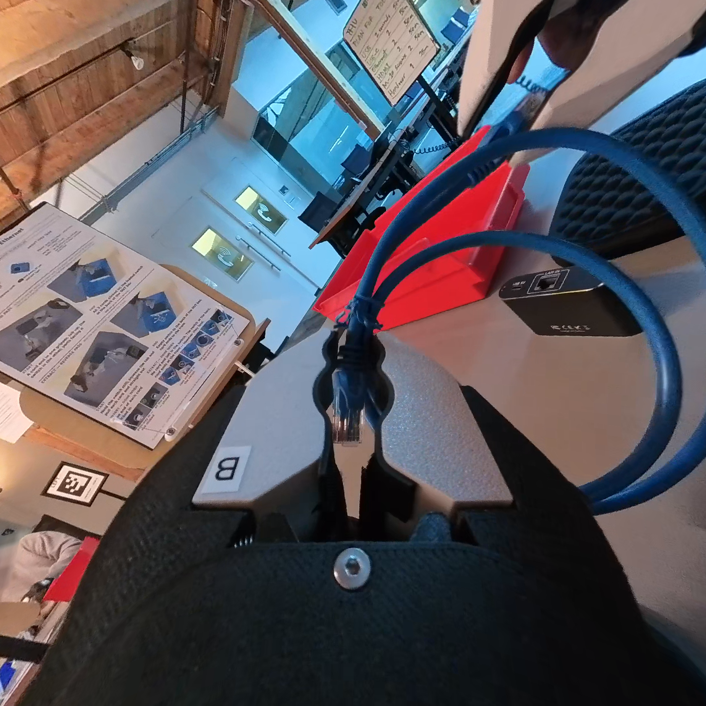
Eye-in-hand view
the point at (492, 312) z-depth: 316 mm
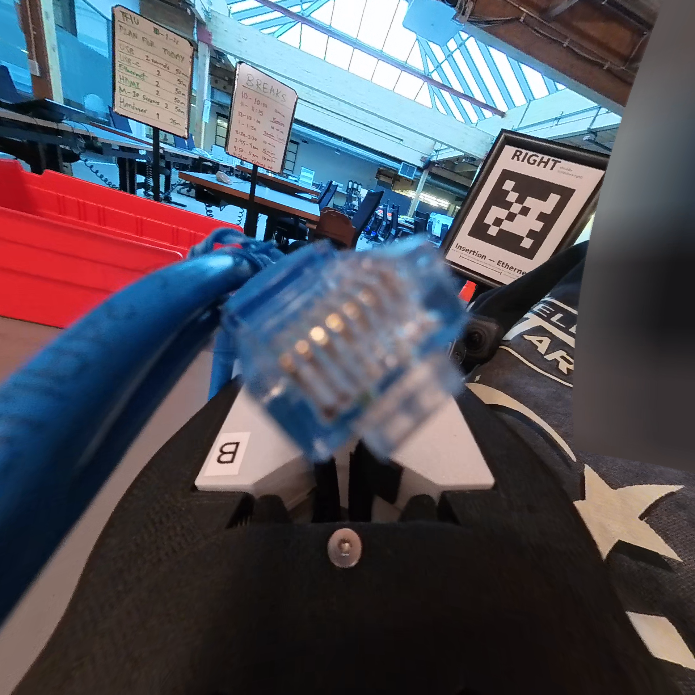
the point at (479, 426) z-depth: 76 mm
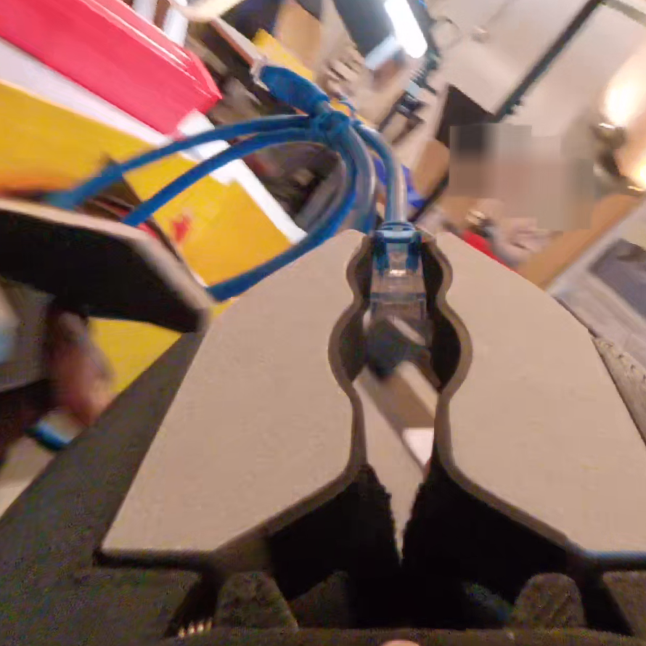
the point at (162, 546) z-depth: 69 mm
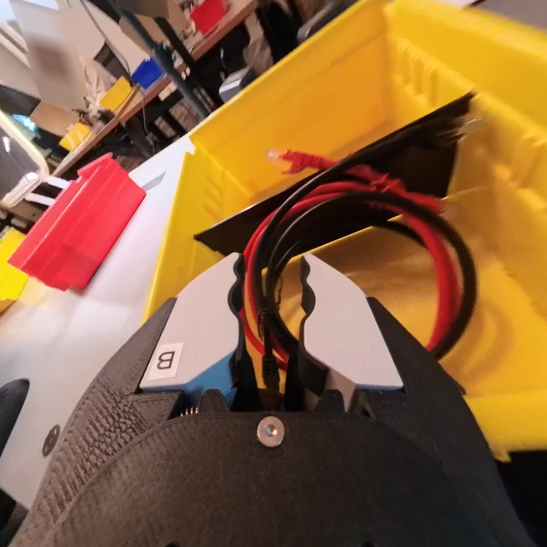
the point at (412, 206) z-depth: 124 mm
